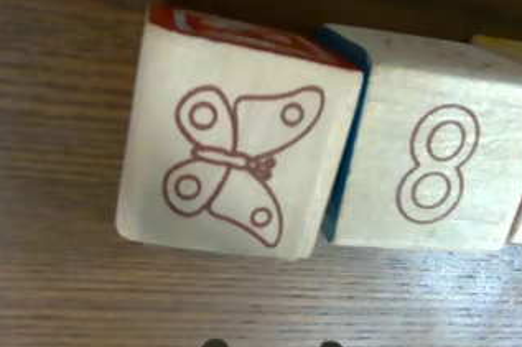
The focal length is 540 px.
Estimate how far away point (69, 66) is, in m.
0.093
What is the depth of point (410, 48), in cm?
8.4
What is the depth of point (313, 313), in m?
0.124
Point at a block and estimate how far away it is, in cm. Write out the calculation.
Pixel: (247, 92)
Edges: (131, 120), (341, 153)
Size in the image = √((341 - 131)² + (153 - 120)²) = 213 px
Physical size ≈ 2.9 cm
Distance = focal length · physical size / size in the image = 540 · 2.9 / 213 = 7.4 cm
